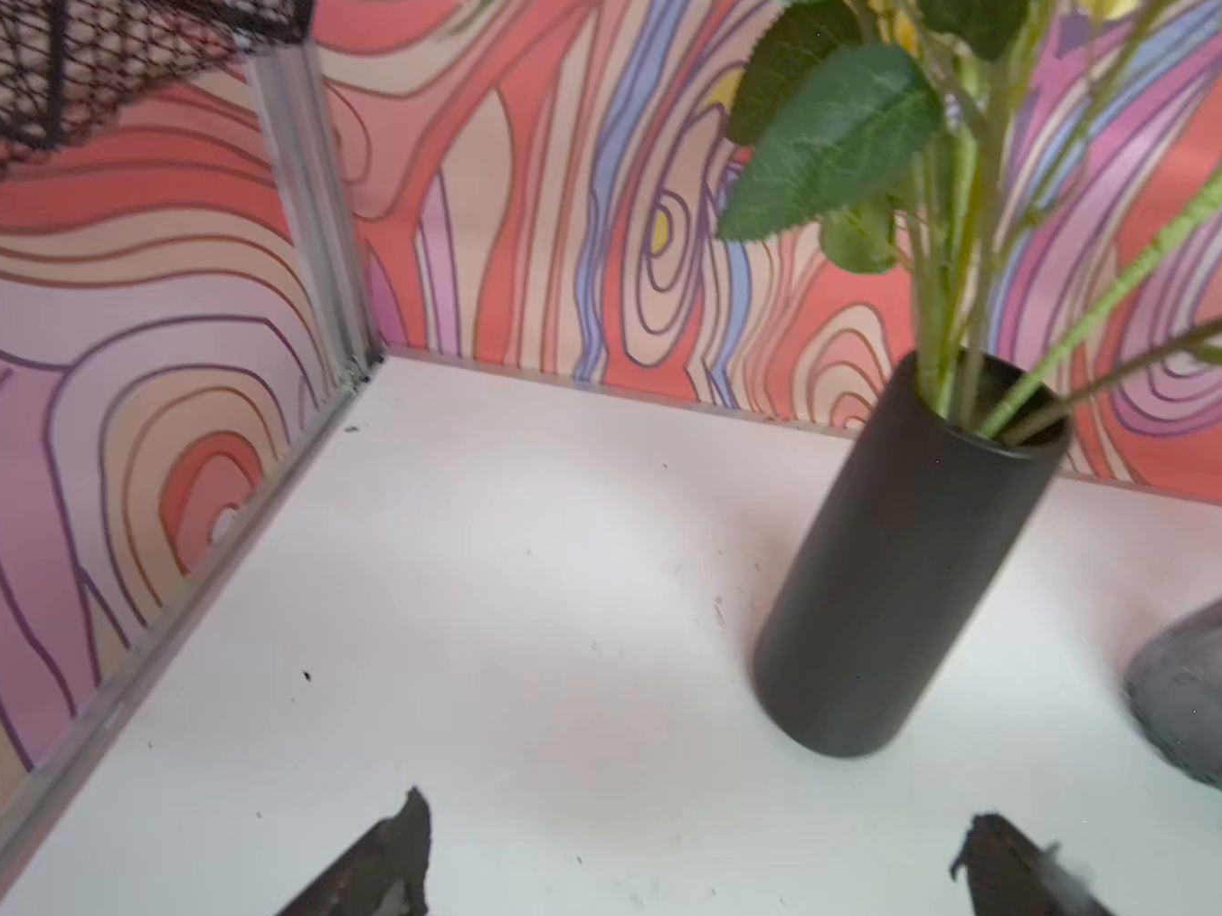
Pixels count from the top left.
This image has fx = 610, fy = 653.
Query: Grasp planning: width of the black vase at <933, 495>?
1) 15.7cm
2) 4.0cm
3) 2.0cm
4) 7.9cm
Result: 4) 7.9cm
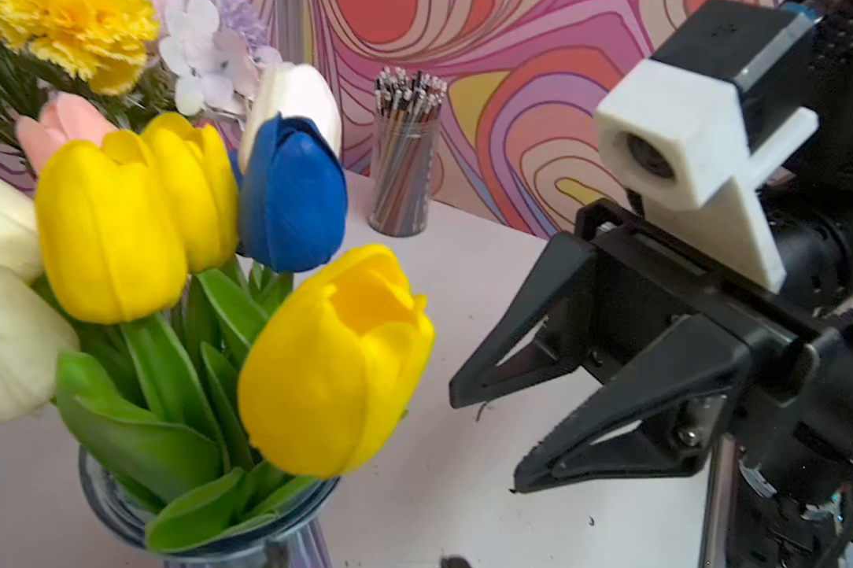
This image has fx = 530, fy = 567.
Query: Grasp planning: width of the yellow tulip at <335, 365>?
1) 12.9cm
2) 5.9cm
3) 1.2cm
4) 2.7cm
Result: 4) 2.7cm
